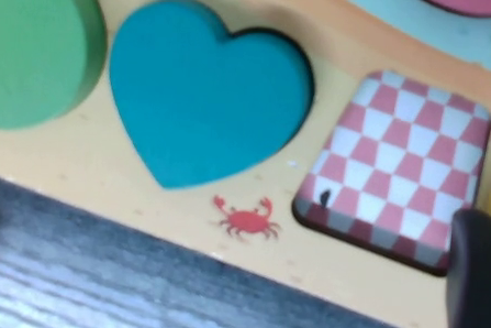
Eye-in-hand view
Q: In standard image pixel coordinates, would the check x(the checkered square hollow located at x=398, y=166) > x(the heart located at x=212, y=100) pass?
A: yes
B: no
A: A
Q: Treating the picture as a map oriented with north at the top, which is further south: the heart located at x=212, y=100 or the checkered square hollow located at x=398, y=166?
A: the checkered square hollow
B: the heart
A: A
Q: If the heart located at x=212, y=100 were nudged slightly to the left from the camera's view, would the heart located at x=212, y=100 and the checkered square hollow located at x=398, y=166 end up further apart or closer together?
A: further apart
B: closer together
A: A
